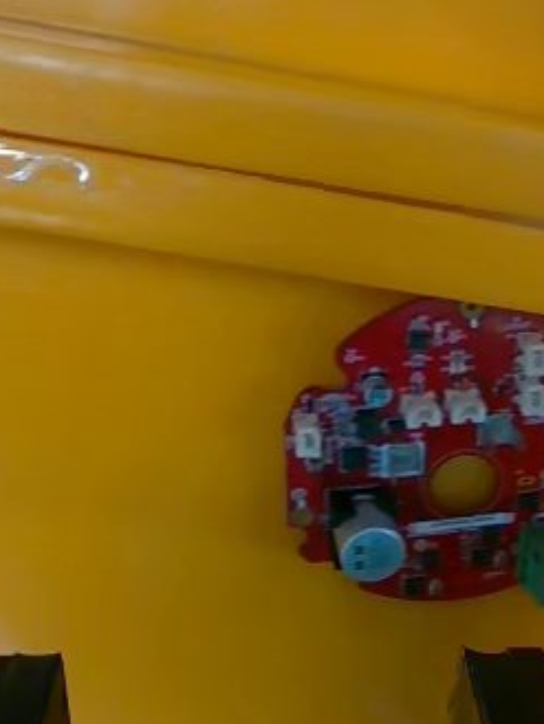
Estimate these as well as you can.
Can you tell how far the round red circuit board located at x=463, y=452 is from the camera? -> 22 cm or so.
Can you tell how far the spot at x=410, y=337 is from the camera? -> 21 cm or so.
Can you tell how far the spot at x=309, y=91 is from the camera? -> 14 cm or so.
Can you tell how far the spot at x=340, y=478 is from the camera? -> 22 cm or so.
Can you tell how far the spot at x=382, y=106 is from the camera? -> 14 cm or so.
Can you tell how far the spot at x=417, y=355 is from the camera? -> 21 cm or so.
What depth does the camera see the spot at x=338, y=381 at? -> Roughly 22 cm from the viewpoint.
